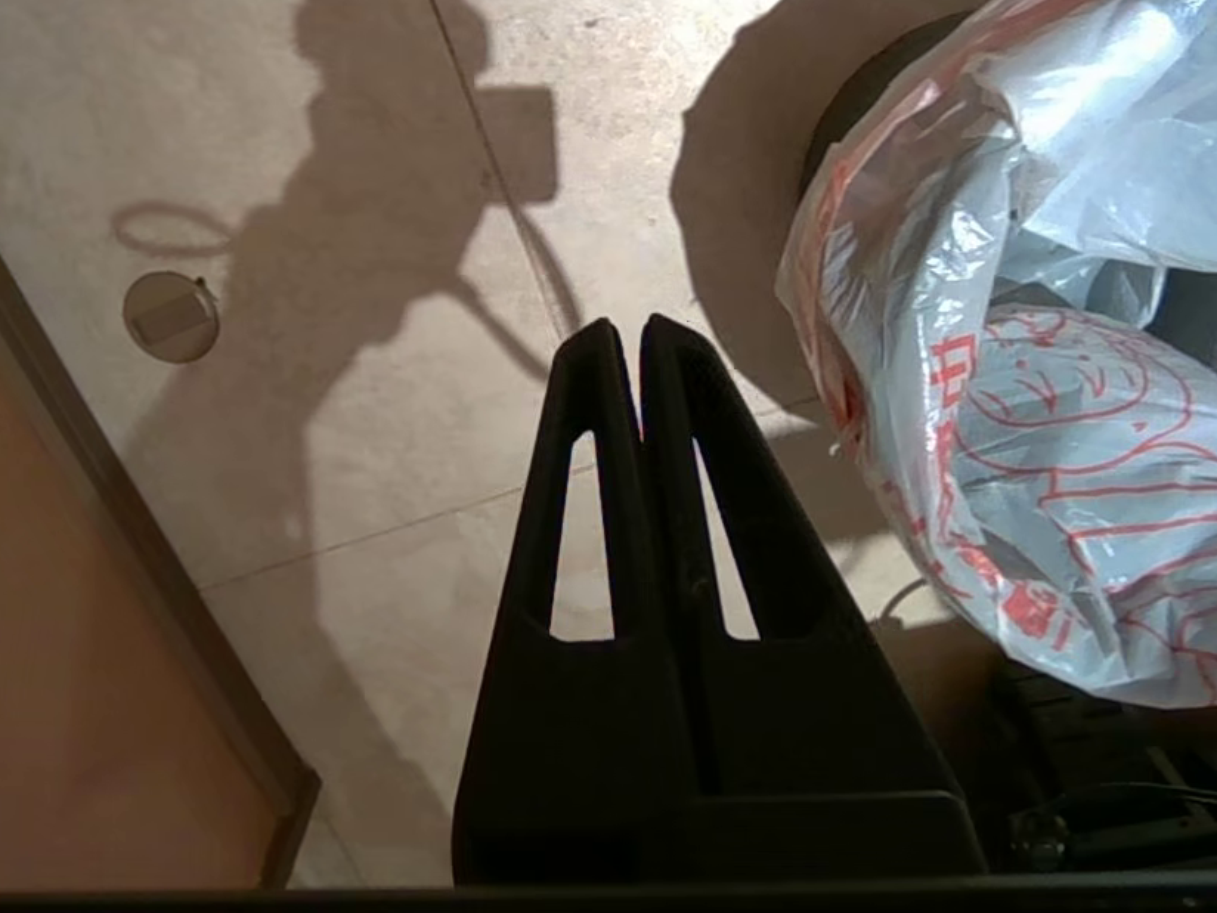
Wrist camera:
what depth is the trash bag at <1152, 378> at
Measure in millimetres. 383
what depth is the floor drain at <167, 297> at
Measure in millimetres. 599
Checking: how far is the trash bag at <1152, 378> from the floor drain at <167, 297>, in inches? 20.8
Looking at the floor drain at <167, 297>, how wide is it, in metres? 0.060
